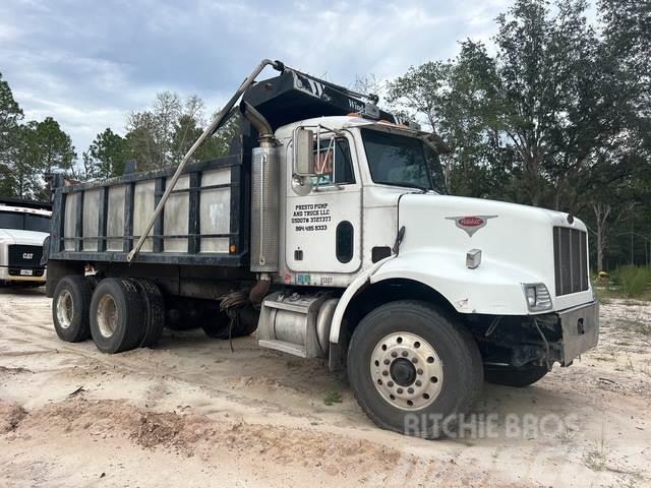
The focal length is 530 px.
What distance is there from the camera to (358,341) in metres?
4.56

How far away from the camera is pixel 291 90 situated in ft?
18.4

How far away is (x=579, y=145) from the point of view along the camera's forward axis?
20.5 m

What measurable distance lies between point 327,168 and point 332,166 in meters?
0.05

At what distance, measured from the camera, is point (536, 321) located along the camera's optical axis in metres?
4.12

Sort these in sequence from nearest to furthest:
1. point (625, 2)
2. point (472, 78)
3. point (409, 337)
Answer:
1. point (409, 337)
2. point (625, 2)
3. point (472, 78)

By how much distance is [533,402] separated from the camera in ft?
17.3

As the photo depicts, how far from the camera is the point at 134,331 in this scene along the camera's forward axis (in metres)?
7.16

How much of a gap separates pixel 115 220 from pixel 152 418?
12.4 feet

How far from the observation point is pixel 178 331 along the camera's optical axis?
9250 mm

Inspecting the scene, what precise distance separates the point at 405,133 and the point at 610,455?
11.0ft

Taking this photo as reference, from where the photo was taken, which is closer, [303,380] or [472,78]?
[303,380]

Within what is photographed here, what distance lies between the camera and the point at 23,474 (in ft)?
11.8

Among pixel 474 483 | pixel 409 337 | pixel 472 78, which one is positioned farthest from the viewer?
pixel 472 78

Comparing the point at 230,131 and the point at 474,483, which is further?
the point at 230,131

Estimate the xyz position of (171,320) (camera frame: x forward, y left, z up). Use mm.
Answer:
(8125, 2351, -1172)

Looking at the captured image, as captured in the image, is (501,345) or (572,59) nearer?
(501,345)

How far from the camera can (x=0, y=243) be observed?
16.1 meters

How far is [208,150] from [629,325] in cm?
1993

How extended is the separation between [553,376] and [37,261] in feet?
50.8

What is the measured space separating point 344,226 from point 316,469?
2.30 m

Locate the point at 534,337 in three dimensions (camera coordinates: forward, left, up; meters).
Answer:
(4.31, -1.69, -0.75)

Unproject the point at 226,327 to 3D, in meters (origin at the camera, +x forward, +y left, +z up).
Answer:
(8.59, 1.60, -1.35)
